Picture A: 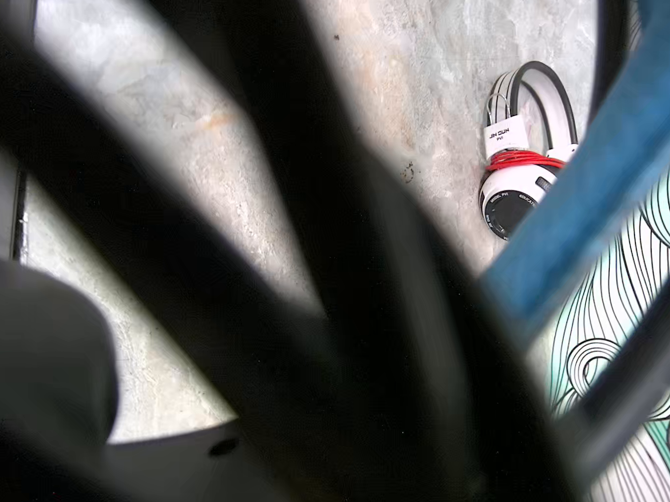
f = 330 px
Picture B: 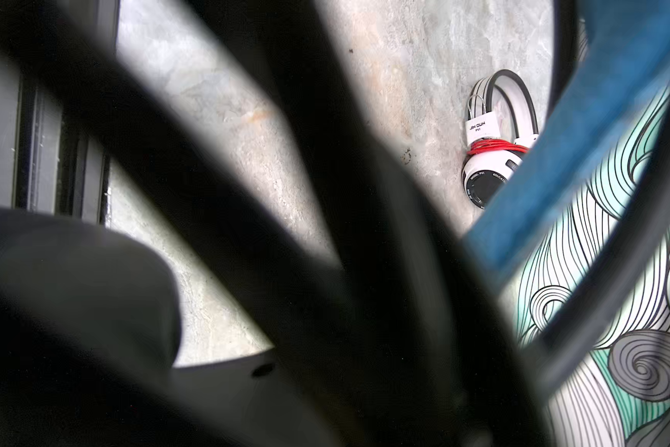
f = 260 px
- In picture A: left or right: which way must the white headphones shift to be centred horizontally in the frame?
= left
